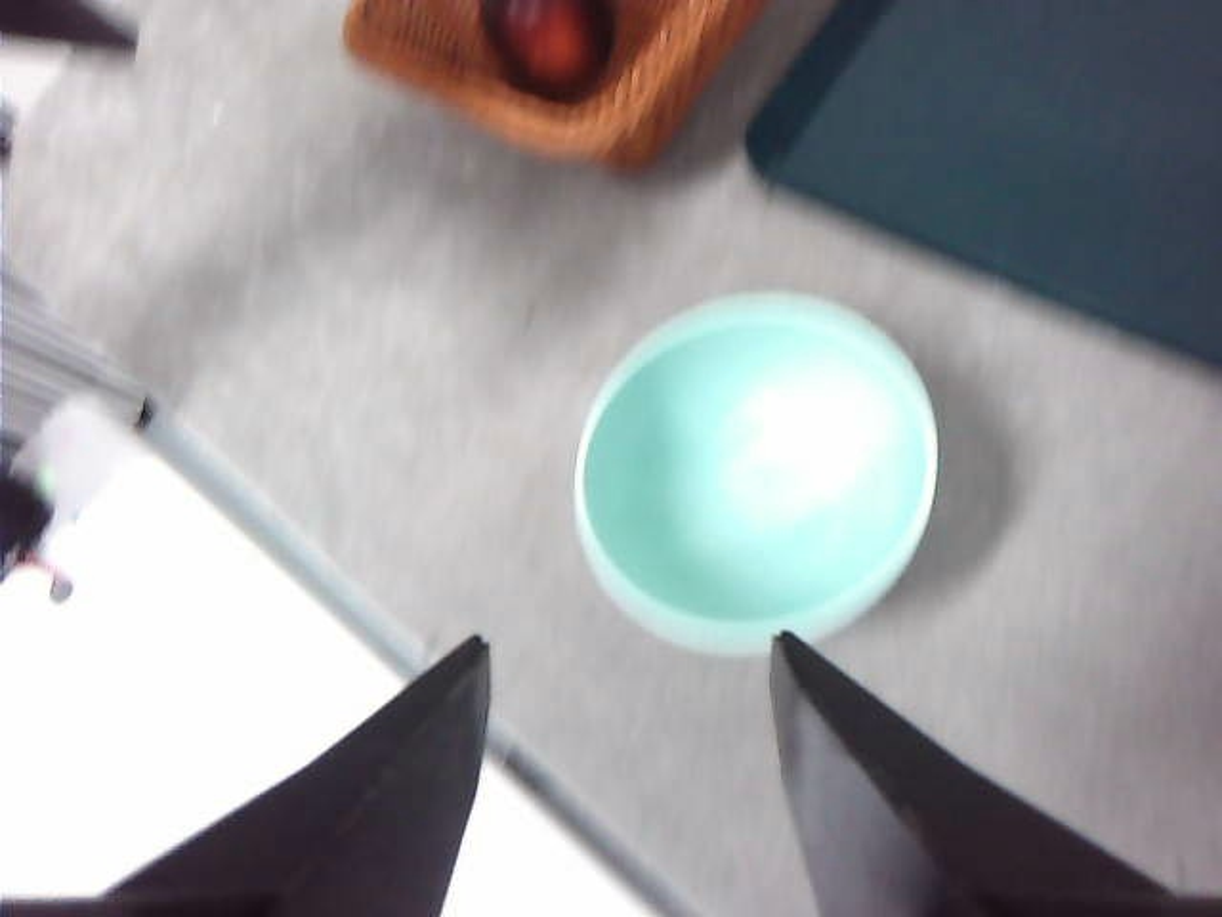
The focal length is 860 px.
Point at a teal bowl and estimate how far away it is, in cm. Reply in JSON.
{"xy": [758, 469], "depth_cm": 33.9}
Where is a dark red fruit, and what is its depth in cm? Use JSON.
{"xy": [550, 35], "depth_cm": 39.1}
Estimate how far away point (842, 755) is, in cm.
9.0
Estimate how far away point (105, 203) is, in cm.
55.7
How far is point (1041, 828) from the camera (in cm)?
7.4
